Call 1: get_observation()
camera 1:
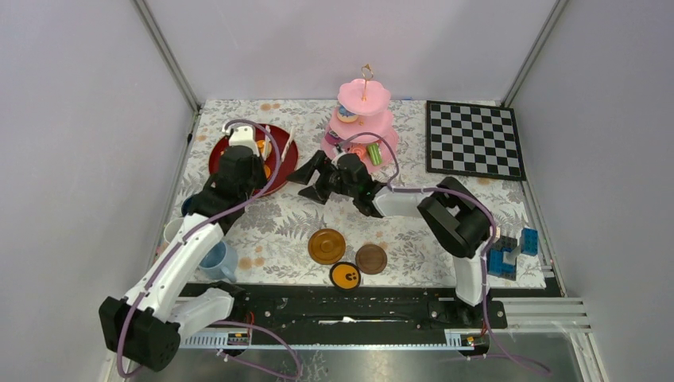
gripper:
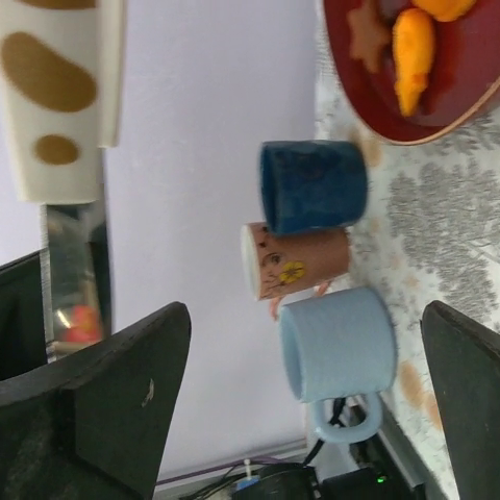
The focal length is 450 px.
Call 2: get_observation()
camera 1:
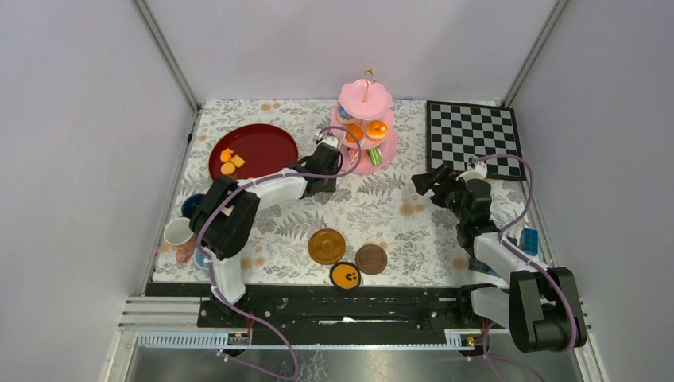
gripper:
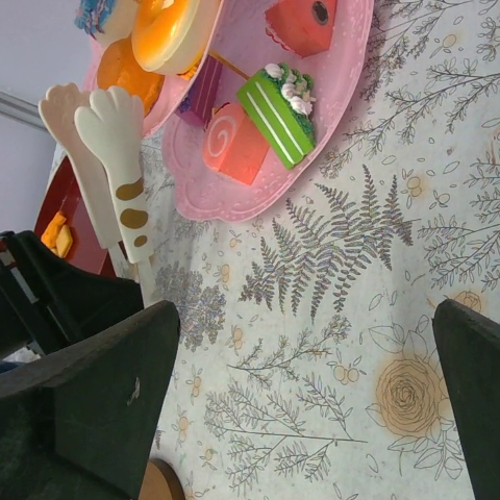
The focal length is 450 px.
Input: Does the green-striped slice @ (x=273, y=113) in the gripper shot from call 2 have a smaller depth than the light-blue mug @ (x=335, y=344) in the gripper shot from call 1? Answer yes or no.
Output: Yes.
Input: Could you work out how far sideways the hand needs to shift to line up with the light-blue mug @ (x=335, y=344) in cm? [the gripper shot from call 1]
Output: right by 2.4
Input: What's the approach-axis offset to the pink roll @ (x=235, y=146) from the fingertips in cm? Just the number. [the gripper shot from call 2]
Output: 20.7
